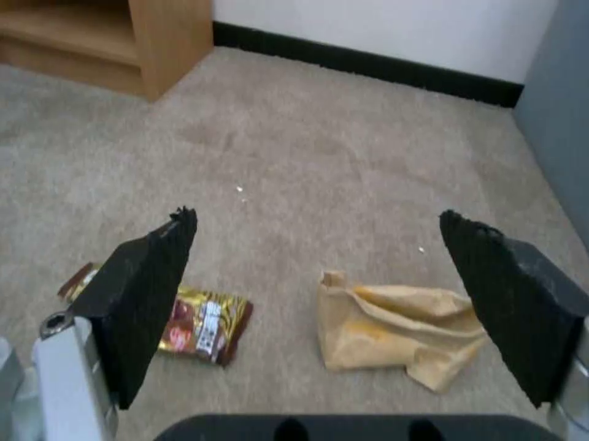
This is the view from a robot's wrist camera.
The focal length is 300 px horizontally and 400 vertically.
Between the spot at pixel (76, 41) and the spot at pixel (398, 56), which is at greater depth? The spot at pixel (398, 56).
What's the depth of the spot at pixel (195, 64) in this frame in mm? 762 mm.
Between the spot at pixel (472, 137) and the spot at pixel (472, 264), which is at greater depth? The spot at pixel (472, 137).
